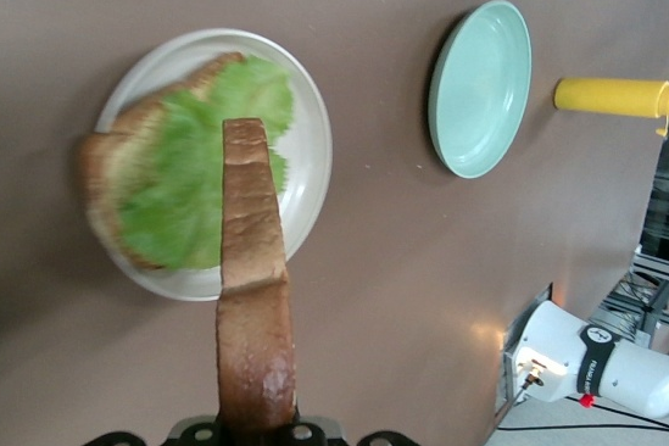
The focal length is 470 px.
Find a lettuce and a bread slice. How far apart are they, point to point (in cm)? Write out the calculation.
Lettuce: pixel (171, 218), depth ≈ 31.0 cm
Bread slice: pixel (255, 346), depth ≈ 12.2 cm
Offset in the image plane ≈ 7.7 cm
Depth offset = 31.0 − 12.2 = 18.8 cm
Distance = √(offset in the image plane² + depth offset²) = √(7.7² + 18.8²) = 20.3 cm
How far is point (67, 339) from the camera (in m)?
0.333
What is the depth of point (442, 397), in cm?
78.1
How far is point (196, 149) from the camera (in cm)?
31.1
